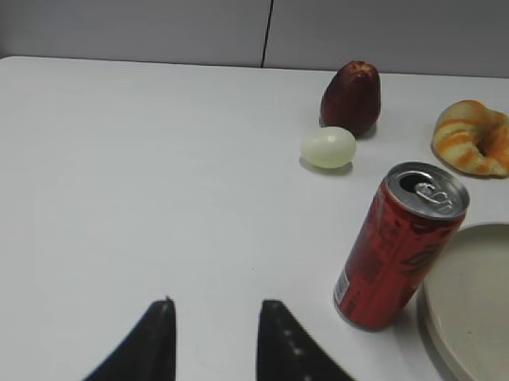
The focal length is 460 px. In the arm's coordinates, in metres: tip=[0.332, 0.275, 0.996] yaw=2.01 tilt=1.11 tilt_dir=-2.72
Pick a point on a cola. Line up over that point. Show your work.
Cola: at (398, 246)
Spot straight below the gripper: below the picture
Offset right in the picture ~ 0.123 m
Offset up in the picture ~ 0.132 m
Picture right, in the arm's axes = (cos(yaw), sin(yaw)) = (cos(2.01), sin(2.01)) = (-0.425, 0.905)
Picture up, in the arm's axes = (-sin(yaw), cos(yaw)) = (-0.905, -0.425)
Move = offset right * picture right + offset up * picture up = 0.123 * (-0.425, 0.905) + 0.132 * (-0.905, -0.425) = (-0.172, 0.055) m
Target = tip + move = (0.332, 0.275) + (-0.172, 0.055) = (0.160, 0.330) m
Length of the move = sqrt((-0.172)**2 + 0.055**2) = 0.181 m
Lined up before the move (within 0.02 m)? 0.181 >= 0.02, so no
